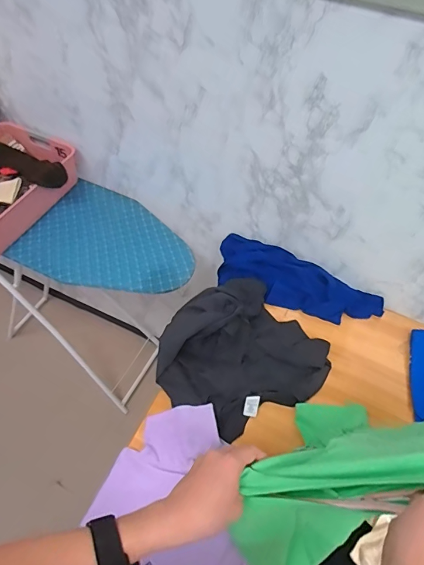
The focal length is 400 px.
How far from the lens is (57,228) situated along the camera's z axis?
3.146 feet

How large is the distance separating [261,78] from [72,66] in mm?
425

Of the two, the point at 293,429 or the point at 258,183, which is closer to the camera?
the point at 293,429

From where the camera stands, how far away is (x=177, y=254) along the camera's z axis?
0.932 meters

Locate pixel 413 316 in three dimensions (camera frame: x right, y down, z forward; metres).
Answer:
(0.454, 0.077, 0.913)

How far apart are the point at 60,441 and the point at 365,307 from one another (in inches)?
55.46

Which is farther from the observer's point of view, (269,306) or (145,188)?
(145,188)

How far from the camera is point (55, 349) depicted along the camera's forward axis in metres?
1.675

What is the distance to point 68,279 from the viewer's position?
0.870m

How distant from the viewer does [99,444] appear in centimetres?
168.4

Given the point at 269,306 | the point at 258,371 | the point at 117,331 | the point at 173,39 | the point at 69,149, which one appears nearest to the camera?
the point at 173,39

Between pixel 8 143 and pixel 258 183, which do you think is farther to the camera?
pixel 8 143

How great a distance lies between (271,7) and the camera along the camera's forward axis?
1.993ft

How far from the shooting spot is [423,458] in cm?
47.1

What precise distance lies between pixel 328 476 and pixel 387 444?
0.135 meters

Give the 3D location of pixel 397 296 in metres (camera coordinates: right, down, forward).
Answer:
(0.411, 0.032, 0.895)

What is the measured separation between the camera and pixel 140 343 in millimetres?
1531

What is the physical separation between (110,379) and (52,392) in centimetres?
34.7

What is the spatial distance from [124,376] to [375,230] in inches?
40.21

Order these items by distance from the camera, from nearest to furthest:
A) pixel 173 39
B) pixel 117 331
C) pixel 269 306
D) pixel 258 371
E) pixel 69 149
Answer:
1. pixel 173 39
2. pixel 258 371
3. pixel 269 306
4. pixel 69 149
5. pixel 117 331

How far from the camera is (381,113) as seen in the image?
63.6cm

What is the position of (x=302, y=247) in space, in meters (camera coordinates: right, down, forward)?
(0.206, -0.080, 0.918)

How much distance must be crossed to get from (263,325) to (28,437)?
137.1 centimetres
